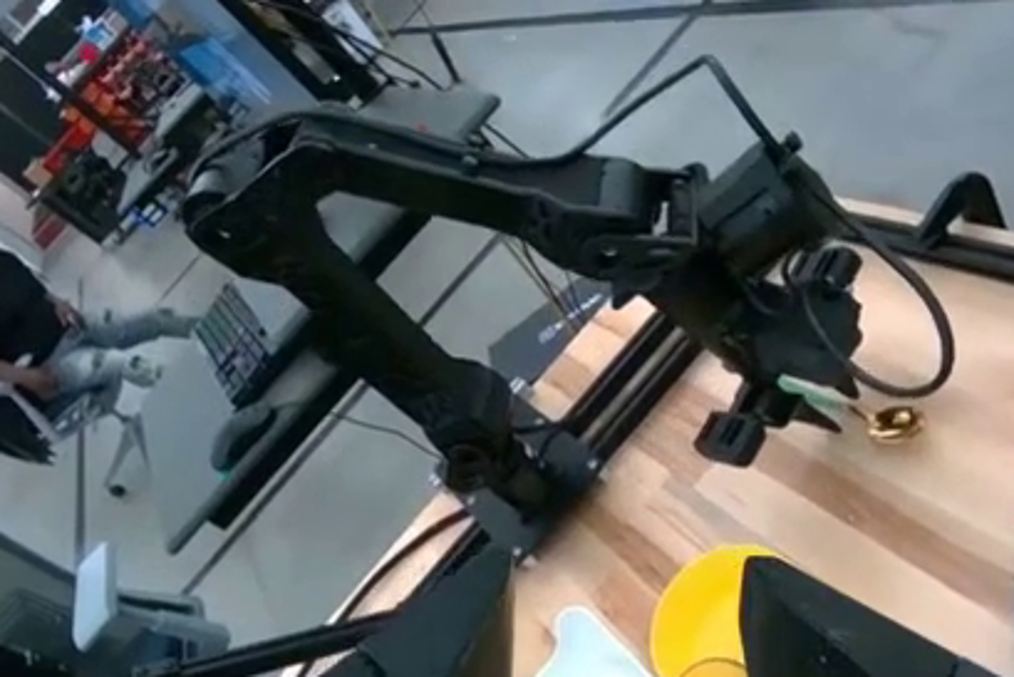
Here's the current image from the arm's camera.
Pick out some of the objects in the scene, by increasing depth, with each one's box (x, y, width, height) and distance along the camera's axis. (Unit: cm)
1. black keyboard: [193, 283, 80, 124], 133.3 cm
2. office chair: [72, 543, 159, 117], 157.4 cm

